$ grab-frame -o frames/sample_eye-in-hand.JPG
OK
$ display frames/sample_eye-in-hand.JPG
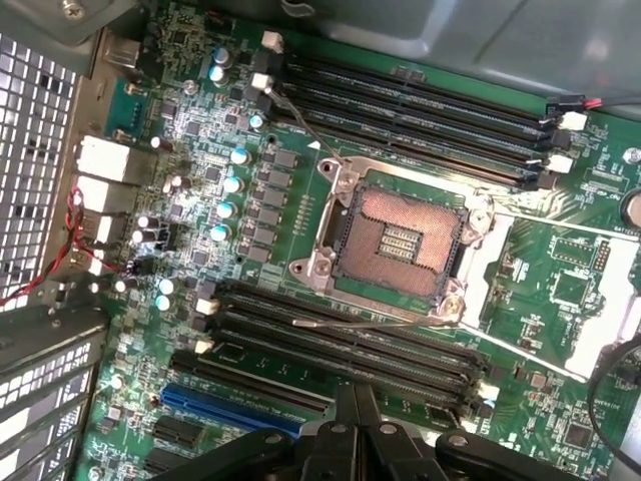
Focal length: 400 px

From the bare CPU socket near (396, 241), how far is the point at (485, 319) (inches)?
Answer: 2.5 inches
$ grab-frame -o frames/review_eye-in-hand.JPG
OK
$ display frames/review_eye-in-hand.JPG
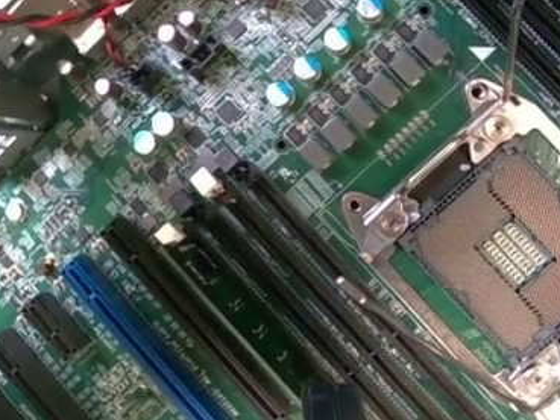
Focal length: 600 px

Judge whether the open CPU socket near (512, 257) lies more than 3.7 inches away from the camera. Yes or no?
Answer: yes
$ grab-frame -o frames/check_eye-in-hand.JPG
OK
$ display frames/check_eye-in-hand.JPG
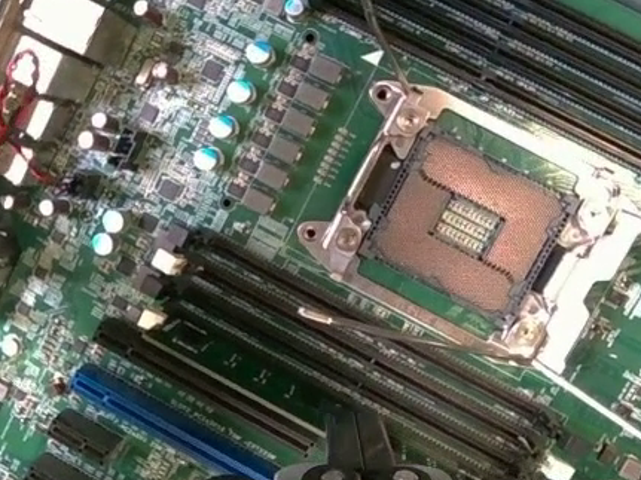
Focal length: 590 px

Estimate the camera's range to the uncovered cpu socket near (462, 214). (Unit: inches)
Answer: 8.2 inches
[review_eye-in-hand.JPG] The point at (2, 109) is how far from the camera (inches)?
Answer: 7.5 inches
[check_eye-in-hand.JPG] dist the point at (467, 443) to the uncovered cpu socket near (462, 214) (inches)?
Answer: 3.2 inches
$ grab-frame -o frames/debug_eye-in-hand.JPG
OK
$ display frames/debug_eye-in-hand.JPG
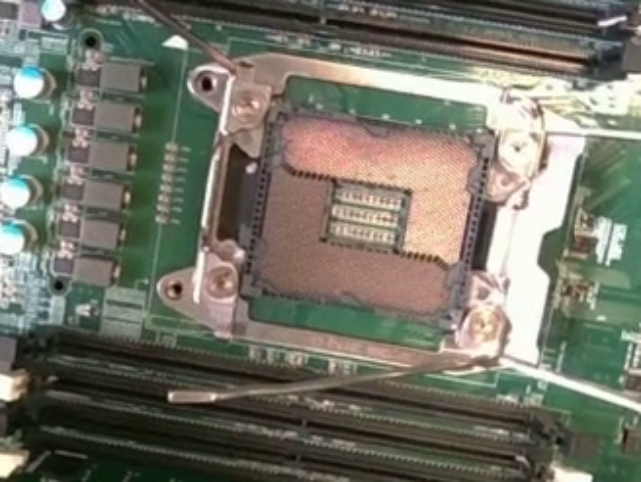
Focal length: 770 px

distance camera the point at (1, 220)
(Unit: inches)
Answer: 8.1 inches
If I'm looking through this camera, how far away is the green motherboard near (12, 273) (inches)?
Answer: 8.1 inches
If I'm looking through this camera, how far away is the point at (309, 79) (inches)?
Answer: 8.1 inches
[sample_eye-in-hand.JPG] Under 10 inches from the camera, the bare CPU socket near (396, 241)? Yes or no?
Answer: yes
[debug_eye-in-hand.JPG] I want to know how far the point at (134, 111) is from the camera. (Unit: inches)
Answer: 7.8 inches
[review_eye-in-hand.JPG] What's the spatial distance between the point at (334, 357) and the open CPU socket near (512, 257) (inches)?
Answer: 2.7 inches
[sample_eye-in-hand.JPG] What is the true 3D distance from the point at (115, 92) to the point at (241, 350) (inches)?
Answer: 5.9 inches
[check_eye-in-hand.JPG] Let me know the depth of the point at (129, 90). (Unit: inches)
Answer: 8.3 inches
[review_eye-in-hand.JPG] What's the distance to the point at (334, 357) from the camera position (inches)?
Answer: 8.1 inches
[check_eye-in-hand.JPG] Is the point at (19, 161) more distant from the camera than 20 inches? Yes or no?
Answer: no
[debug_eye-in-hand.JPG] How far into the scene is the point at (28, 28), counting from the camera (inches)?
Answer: 7.9 inches
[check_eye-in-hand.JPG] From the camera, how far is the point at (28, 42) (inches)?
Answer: 7.2 inches
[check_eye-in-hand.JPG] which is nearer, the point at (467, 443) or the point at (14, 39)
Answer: the point at (14, 39)
